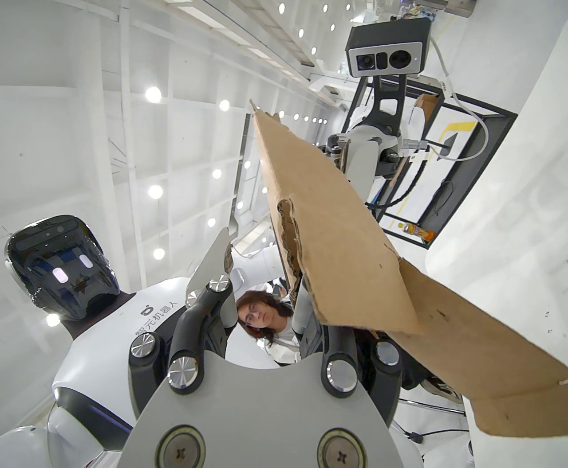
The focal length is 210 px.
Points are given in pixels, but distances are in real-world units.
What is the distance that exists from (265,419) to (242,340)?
16.26 inches

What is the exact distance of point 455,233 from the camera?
1.515ft

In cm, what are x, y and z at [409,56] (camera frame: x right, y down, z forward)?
(12.3, -14.9, 16.5)

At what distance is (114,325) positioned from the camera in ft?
1.19

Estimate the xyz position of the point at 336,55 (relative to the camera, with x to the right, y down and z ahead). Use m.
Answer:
(1.638, -4.070, 4.686)

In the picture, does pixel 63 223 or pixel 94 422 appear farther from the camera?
pixel 63 223

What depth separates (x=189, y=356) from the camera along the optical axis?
65mm

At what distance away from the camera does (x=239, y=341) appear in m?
0.41

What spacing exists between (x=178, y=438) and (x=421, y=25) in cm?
28.6

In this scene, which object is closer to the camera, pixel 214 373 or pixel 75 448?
pixel 214 373

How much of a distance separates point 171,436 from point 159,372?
2.4 centimetres

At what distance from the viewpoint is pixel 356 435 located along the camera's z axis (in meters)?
0.05

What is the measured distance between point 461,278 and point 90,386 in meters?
0.65

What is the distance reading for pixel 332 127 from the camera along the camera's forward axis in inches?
230.48

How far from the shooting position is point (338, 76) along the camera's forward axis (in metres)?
4.70

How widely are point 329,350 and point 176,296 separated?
39.2cm

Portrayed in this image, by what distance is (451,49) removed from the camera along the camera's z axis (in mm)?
2836

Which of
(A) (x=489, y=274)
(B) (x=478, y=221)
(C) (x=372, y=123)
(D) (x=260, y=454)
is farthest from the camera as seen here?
(B) (x=478, y=221)

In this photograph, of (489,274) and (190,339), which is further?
(489,274)

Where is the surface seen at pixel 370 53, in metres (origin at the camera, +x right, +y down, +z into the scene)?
(0.094, -0.159, 0.177)

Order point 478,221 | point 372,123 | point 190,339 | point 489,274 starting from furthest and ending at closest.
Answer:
point 478,221 → point 489,274 → point 372,123 → point 190,339

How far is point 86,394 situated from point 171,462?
1.228 feet

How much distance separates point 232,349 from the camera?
386 millimetres
